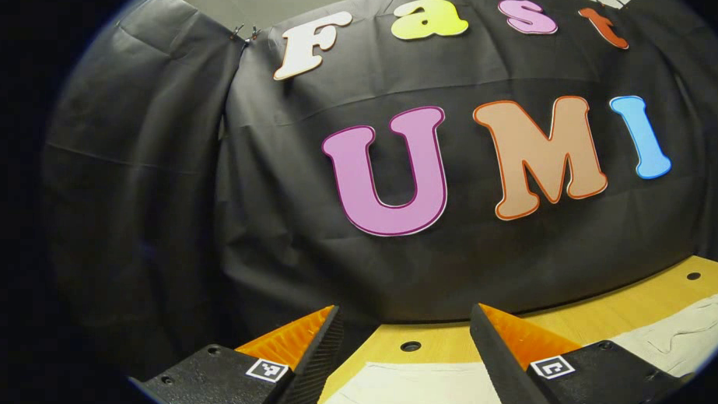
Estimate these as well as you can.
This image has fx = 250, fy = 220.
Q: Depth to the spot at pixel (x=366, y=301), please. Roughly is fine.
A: 667 mm
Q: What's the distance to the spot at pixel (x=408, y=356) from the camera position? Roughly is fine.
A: 481 mm
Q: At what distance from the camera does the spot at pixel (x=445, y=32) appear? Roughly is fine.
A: 563 mm
